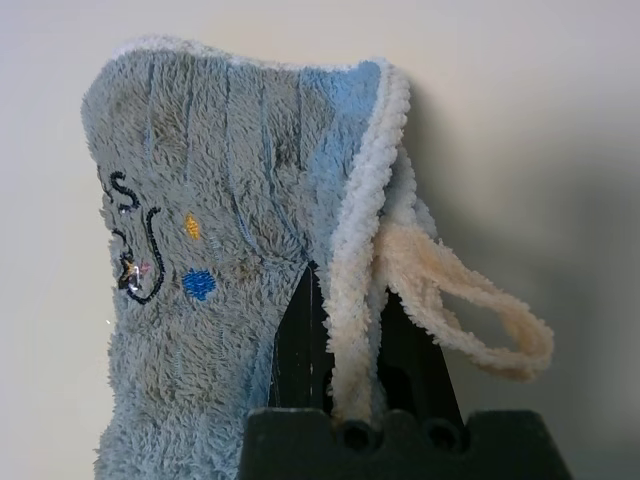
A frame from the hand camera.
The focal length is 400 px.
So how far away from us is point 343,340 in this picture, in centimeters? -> 8.1 centimeters
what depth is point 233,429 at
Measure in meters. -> 0.117 meters
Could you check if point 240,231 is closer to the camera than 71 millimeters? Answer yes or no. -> No
